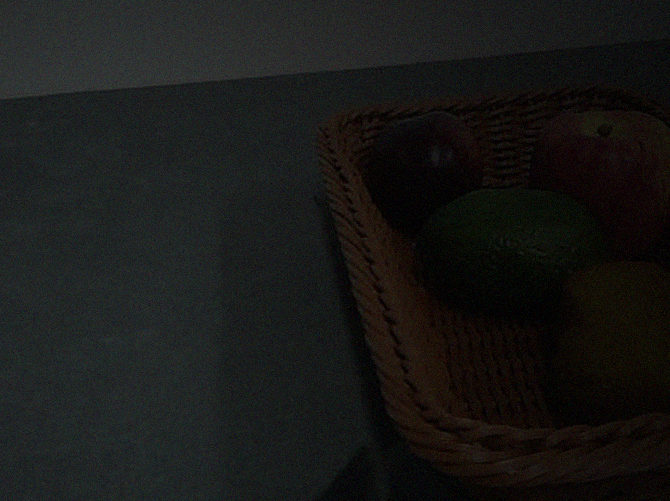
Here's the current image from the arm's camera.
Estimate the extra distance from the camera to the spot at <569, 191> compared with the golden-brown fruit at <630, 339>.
3.8 inches
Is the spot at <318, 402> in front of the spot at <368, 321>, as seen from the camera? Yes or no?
no
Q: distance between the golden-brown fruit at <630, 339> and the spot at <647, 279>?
1.3 inches
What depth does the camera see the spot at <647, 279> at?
10.8 inches
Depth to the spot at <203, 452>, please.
11.7 inches
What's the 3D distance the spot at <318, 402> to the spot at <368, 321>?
2.8 inches
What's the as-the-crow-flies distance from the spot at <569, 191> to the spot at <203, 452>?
7.8 inches
